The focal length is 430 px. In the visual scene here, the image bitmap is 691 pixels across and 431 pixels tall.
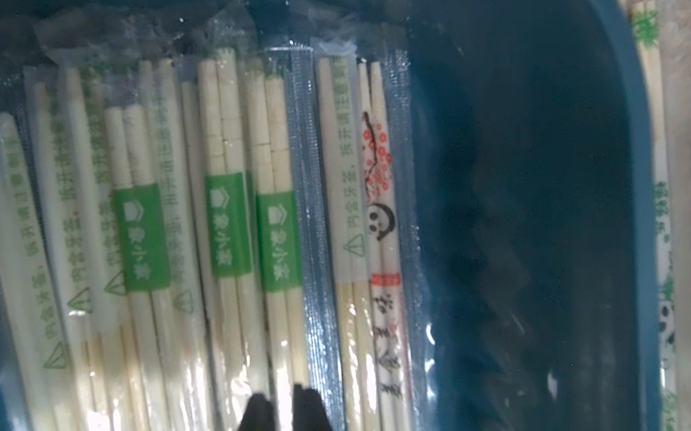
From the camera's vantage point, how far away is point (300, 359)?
0.130 m

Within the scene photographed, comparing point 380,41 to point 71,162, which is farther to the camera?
point 380,41

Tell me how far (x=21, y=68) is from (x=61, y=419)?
0.087 metres

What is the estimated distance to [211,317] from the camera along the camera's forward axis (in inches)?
4.80

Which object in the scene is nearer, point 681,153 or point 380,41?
point 380,41

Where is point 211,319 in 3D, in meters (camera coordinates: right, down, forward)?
(-0.039, 0.027, 0.122)

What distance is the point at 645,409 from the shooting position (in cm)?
10.0

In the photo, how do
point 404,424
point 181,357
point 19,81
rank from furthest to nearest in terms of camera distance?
point 404,424 → point 181,357 → point 19,81

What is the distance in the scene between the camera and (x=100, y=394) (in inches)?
4.49

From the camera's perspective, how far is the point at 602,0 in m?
0.080

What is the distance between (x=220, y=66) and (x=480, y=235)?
0.087 meters

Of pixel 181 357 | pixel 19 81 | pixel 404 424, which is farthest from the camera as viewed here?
pixel 404 424

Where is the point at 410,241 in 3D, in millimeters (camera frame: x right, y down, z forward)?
(18, 7, 135)

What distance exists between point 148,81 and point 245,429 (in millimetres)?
81

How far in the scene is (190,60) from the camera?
10.8cm

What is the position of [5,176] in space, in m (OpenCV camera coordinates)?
(-0.085, -0.009, 0.097)

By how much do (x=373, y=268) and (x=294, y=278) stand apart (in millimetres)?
25

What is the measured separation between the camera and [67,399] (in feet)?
0.365

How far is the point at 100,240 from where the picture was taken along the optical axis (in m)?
0.106

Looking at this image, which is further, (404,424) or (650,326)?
(404,424)

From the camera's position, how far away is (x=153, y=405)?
0.387 feet

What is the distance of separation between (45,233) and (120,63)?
4.6 cm

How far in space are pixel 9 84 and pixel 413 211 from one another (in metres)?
0.114
